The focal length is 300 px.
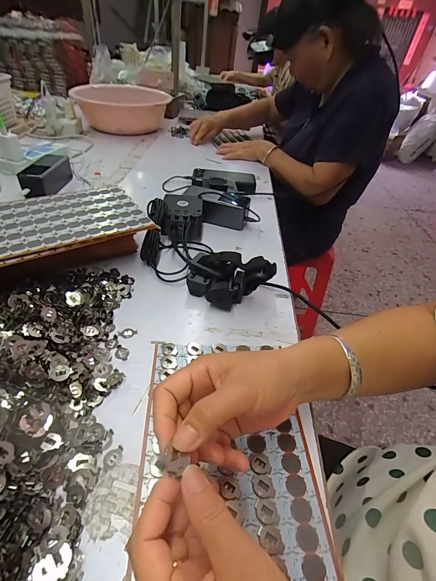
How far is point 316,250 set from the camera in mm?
1048

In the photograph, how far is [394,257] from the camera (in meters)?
1.911

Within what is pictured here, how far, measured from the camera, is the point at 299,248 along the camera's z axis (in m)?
1.022

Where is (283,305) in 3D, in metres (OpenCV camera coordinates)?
(0.097, 0.023, 0.438)

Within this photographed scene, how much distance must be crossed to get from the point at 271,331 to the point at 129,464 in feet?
0.736

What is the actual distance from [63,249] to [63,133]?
772 mm

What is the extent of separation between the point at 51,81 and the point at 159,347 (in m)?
1.670

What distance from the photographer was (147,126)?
3.489ft

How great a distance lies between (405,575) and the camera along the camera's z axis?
0.219 m

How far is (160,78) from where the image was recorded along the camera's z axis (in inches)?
58.77

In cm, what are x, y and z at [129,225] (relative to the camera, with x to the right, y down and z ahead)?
(-12.7, -9.4, 42.7)

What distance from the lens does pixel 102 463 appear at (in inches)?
10.46

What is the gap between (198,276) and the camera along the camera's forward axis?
1.398ft

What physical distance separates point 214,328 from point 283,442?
0.158 m

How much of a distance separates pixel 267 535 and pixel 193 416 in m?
0.123

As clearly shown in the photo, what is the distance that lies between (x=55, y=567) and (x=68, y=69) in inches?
70.41

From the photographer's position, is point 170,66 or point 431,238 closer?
point 170,66

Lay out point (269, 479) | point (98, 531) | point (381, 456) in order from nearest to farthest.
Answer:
point (98, 531), point (269, 479), point (381, 456)

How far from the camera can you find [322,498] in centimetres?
26.1

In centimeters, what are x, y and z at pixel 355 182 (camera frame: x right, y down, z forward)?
(36.9, -29.0, 79.8)

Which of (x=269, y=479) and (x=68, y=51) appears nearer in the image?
(x=269, y=479)

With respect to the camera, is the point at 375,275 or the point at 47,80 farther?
the point at 375,275

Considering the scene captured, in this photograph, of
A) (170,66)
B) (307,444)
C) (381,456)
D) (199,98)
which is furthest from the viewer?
(170,66)
